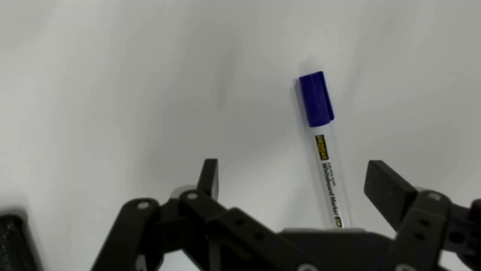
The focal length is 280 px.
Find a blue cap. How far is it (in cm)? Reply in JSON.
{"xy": [318, 105], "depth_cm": 20.2}
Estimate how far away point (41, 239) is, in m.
0.236
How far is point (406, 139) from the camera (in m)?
0.218
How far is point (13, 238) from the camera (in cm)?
21.8
